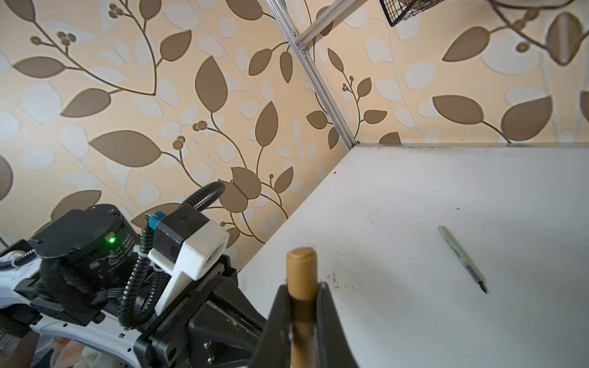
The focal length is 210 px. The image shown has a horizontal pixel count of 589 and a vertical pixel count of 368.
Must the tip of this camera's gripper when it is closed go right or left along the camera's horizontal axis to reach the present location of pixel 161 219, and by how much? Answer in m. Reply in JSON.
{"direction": "left", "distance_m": 0.108}

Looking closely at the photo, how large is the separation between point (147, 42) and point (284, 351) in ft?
2.517

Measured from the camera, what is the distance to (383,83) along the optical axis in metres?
0.601

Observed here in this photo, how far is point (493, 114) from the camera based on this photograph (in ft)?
1.461

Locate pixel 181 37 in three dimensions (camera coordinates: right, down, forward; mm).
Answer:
(-346, -388, 600)

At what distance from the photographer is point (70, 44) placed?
50.3cm

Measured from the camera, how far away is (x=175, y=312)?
185 mm

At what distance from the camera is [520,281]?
280mm

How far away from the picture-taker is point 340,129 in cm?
87.4

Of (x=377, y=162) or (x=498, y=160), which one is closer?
(x=498, y=160)

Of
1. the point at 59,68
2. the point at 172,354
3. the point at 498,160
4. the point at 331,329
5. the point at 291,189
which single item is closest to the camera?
the point at 331,329

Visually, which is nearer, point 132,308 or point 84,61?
point 132,308

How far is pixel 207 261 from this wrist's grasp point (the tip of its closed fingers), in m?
0.103

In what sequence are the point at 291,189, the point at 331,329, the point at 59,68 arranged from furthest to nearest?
the point at 291,189
the point at 59,68
the point at 331,329

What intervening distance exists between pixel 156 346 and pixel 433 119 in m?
0.678

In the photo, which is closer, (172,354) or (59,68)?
(172,354)

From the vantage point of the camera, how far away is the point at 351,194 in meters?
0.636

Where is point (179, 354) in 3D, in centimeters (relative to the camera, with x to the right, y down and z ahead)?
(-10.4, 14.1, 17.8)

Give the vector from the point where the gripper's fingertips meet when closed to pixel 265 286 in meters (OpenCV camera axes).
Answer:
(-0.095, 0.224, 0.474)

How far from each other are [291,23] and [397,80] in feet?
1.361

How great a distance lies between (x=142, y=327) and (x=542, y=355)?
0.414m

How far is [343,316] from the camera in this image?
385mm

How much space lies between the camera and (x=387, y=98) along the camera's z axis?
24.59 inches

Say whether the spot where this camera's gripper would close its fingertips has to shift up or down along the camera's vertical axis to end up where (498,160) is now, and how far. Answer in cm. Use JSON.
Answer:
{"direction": "up", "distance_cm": 8.9}

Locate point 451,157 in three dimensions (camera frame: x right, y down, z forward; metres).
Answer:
(0.376, -0.052, 0.508)

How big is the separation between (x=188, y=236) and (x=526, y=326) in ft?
1.283

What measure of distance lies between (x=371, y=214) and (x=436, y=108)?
30.5 cm
